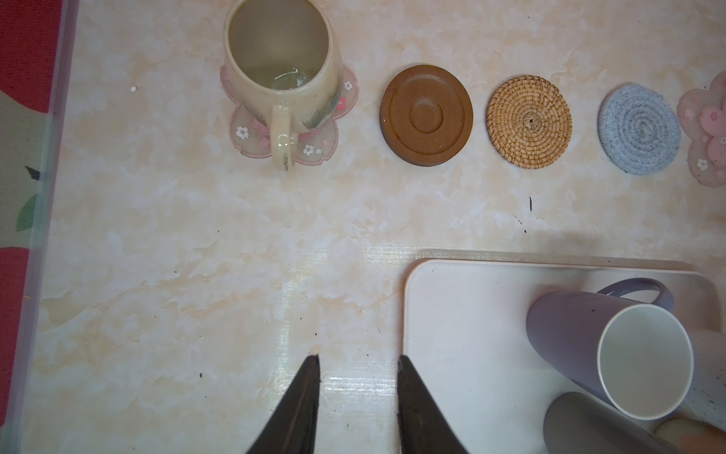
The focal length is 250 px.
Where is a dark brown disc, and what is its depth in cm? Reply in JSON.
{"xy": [427, 112], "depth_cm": 29.8}
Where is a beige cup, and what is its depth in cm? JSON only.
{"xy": [281, 44], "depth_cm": 25.2}
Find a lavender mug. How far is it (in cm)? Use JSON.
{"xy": [616, 342], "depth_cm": 26.1}
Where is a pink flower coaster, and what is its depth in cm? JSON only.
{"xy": [316, 142], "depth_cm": 29.1}
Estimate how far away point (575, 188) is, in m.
0.31
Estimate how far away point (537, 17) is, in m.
0.33
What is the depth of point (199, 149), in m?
0.28
